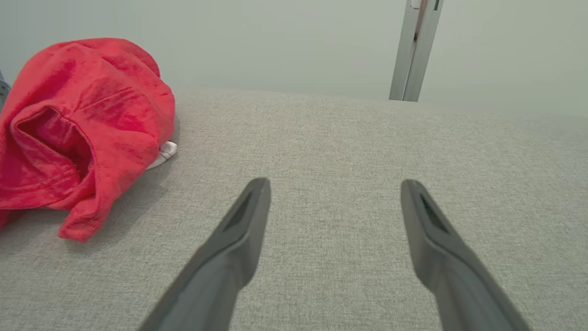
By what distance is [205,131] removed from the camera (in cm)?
37.1

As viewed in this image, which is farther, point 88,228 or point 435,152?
point 435,152

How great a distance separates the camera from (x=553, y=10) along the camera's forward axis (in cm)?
65.4

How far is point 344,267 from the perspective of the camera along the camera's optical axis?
222 mm

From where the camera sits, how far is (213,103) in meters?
0.45

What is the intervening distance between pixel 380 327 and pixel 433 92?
72.2 cm

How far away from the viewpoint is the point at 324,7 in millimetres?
705

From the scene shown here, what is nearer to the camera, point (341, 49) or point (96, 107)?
point (96, 107)

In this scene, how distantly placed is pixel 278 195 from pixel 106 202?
124 millimetres

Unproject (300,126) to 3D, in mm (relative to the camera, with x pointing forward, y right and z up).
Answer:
(384, 9, 47)

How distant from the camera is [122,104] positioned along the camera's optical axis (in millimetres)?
279

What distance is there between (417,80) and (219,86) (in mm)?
489

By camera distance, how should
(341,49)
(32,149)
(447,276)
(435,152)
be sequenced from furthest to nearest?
1. (341,49)
2. (435,152)
3. (32,149)
4. (447,276)

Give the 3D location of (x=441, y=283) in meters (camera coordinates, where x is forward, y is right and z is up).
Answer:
(0.071, 0.034, -0.027)

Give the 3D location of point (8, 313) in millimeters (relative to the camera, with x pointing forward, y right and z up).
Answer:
(199, -170, -88)

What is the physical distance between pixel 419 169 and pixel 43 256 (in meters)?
0.31

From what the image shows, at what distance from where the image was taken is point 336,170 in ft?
1.01

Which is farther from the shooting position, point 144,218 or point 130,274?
point 144,218

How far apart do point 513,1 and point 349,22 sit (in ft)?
1.18

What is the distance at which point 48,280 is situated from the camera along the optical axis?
0.22 meters

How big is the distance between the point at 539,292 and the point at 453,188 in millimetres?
109

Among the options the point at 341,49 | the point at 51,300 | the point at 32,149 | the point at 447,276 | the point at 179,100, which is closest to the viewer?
the point at 447,276

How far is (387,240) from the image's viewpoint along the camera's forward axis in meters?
0.24
